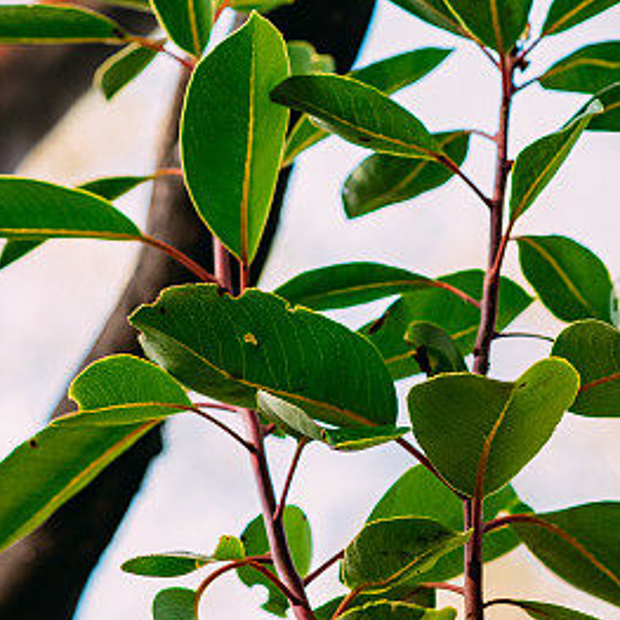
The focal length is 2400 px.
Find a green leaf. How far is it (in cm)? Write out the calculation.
Position in the image: (267, 354)
Edges: (135, 312), (394, 397)
Size in pixels = √((394 - 135)² + (397 - 312)²) = 273 px
True size ≈ 6.6 cm
Distance from the camera = focal length · true size / size in pixels = 2400 · 6.6 / 273 = 58.0 cm
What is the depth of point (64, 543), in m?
0.825
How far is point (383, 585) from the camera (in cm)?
60.7
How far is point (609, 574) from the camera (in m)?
0.619
